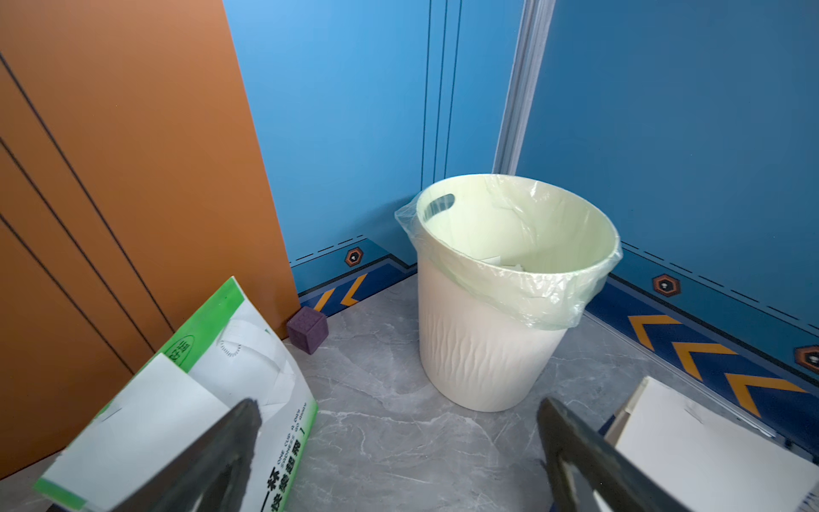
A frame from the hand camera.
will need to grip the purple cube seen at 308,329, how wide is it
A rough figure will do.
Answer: About 7 centimeters
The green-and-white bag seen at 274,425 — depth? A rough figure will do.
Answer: About 36 centimeters
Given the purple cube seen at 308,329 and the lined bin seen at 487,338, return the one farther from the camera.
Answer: The purple cube
